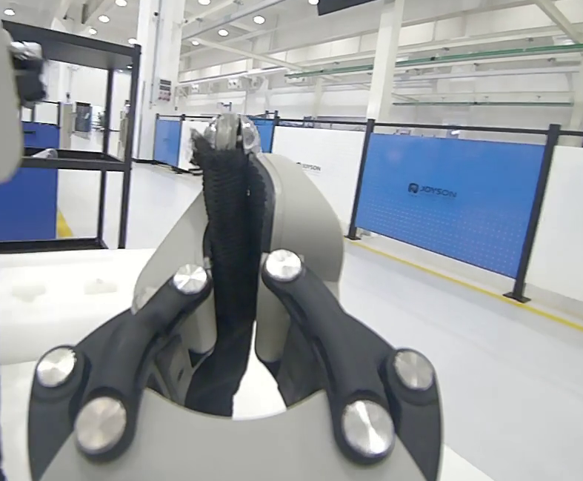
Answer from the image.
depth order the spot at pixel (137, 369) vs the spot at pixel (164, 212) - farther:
spot at pixel (164, 212)
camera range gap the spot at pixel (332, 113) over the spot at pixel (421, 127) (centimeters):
169
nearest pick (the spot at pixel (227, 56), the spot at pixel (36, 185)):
spot at pixel (36, 185)
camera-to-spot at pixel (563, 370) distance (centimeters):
186
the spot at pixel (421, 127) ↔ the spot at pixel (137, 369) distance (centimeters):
351
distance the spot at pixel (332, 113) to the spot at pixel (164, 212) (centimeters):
283
